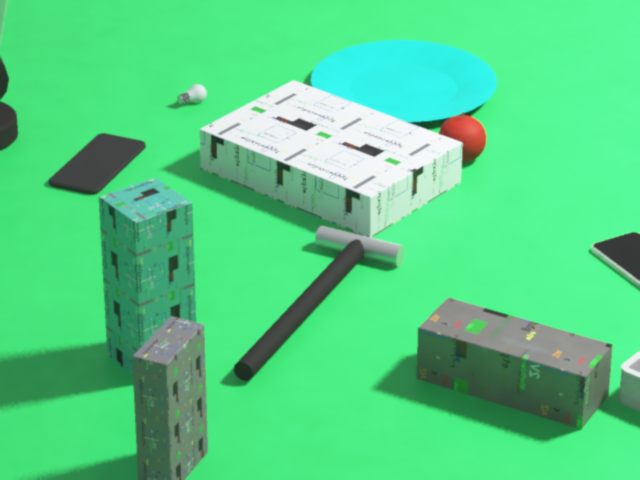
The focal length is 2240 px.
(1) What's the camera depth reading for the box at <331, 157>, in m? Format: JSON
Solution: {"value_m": 2.86}
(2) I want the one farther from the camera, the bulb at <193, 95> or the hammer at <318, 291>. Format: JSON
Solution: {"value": "bulb"}
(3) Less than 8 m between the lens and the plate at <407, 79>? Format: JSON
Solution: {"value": true}
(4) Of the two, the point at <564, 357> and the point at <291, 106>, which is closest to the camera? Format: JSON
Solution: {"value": "point at <564, 357>"}
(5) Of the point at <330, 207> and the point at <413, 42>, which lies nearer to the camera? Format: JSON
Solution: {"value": "point at <330, 207>"}
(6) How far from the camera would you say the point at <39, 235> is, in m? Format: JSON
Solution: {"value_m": 2.81}
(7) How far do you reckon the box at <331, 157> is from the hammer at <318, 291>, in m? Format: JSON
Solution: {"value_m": 0.27}
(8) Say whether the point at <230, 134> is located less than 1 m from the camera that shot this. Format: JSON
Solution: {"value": false}
